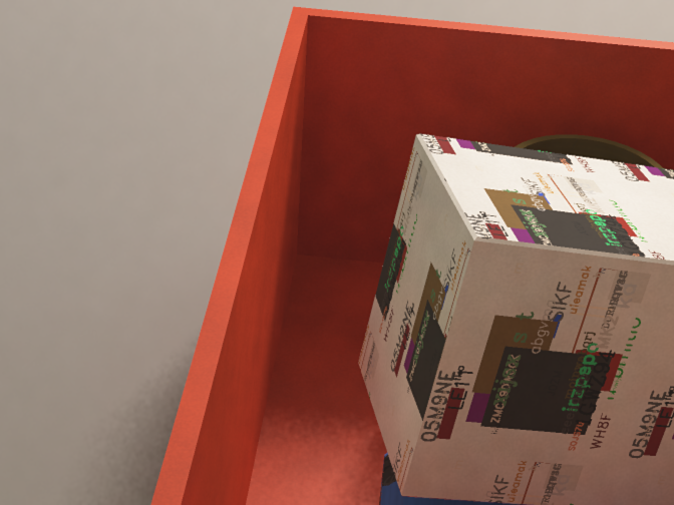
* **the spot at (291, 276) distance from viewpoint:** 58 cm.
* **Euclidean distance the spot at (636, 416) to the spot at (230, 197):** 33 cm.
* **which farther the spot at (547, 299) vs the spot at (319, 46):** The spot at (319, 46).
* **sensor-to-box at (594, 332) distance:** 32 cm.
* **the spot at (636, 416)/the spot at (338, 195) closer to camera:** The spot at (636, 416).
